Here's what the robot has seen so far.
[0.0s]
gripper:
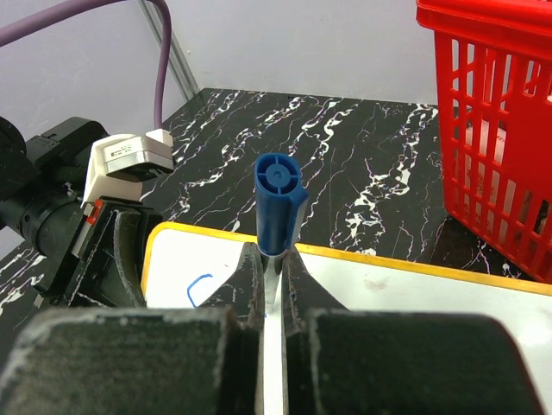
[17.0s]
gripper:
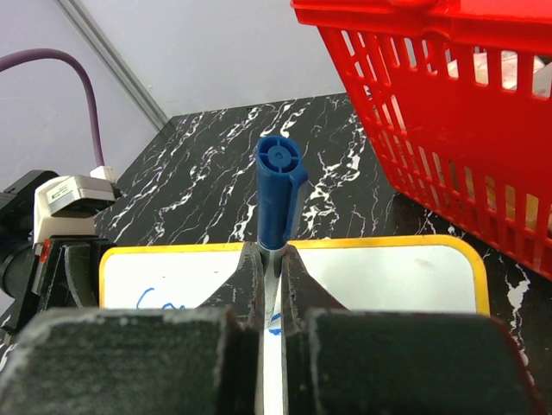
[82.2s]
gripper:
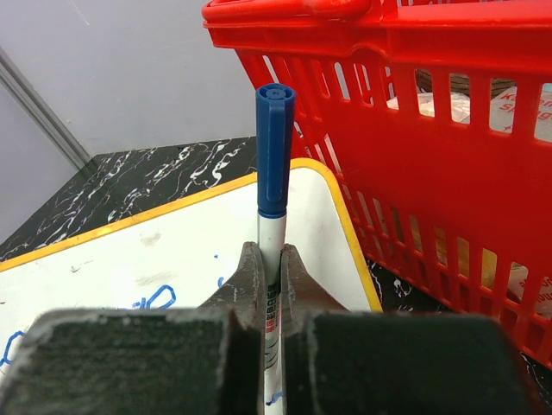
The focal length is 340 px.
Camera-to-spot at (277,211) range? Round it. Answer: 5 inches
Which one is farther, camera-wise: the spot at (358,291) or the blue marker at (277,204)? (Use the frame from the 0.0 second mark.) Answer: the spot at (358,291)
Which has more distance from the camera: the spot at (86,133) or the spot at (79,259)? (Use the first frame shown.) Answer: the spot at (86,133)
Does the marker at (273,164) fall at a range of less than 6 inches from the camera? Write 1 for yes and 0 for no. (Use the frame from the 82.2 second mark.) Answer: 1
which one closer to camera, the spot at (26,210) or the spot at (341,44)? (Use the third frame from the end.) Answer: the spot at (26,210)
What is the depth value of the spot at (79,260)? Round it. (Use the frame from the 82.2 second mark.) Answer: 8 inches
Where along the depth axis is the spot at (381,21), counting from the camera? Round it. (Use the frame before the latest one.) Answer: 8 inches
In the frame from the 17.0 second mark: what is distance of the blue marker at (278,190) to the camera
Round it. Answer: 4 inches
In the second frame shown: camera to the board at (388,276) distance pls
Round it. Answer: 7 inches
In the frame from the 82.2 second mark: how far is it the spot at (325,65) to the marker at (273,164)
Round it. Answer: 4 inches
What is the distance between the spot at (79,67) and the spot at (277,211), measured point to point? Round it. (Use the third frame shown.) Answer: 25 inches
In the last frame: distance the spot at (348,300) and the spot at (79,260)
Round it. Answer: 6 inches
